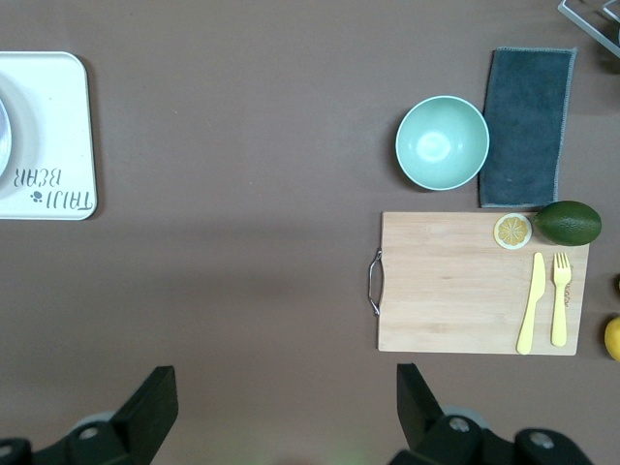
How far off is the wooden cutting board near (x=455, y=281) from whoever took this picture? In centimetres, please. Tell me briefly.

The wooden cutting board near (x=455, y=281) sits about 61.2 centimeters away.

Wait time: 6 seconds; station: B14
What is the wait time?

6 seconds

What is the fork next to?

The fork is next to the yellow knife on the wooden board.

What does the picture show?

A tabletop seen from above with a wooden board holding food and yellow cutlery, a mint-green bowl, a dark blue cloth, a white tray and black gripper parts along the bottom edge.

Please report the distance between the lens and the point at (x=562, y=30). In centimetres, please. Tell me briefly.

Roughly 55.4 centimeters.

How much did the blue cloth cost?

Can't tell from the photo.

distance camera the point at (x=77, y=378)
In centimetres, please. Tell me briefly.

About 67.8 centimeters.

